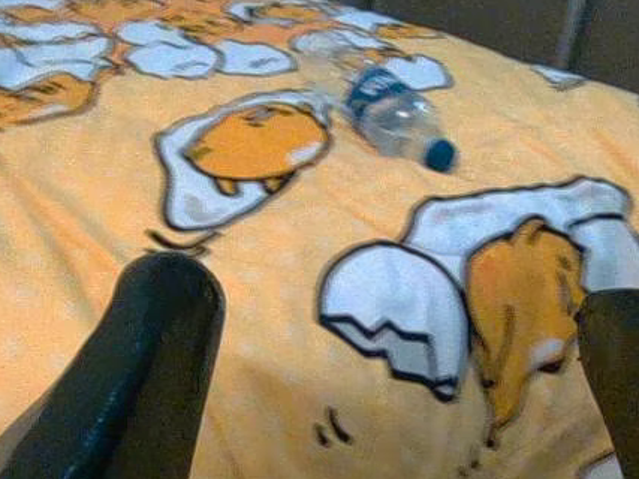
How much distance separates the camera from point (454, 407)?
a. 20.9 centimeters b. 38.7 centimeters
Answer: b. 38.7 centimeters
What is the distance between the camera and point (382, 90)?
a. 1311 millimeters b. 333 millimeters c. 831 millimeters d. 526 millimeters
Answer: d. 526 millimeters
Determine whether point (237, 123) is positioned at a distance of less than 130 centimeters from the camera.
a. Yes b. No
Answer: a. Yes
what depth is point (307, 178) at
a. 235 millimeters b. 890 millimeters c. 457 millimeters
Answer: c. 457 millimeters
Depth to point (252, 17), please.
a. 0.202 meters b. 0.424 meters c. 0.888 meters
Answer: c. 0.888 meters
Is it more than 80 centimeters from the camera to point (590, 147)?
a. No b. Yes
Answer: a. No
